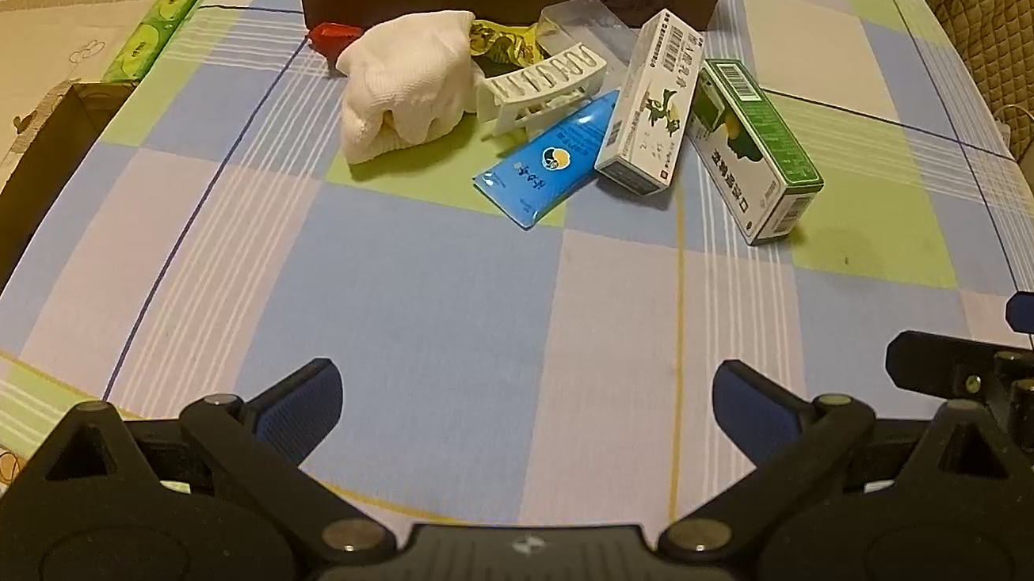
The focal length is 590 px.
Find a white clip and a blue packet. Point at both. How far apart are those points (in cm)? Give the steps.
White clip: at (544, 85), depth ~ 35.6 cm
Blue packet: at (548, 168), depth ~ 36.1 cm
Difference across the image ~ 5.1 cm
Depth difference = 36.1 - 35.6 = 0.5 cm
Straight-line distance = sqrt(difference across the image**2 + depth difference**2) = sqrt(5.1**2 + 0.5**2) = 5.1 cm
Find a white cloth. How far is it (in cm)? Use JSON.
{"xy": [406, 89], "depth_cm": 31.3}
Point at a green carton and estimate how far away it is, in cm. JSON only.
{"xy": [758, 152], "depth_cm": 32.5}
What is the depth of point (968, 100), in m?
0.494
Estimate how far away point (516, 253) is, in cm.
32.7
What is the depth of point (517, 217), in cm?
34.0
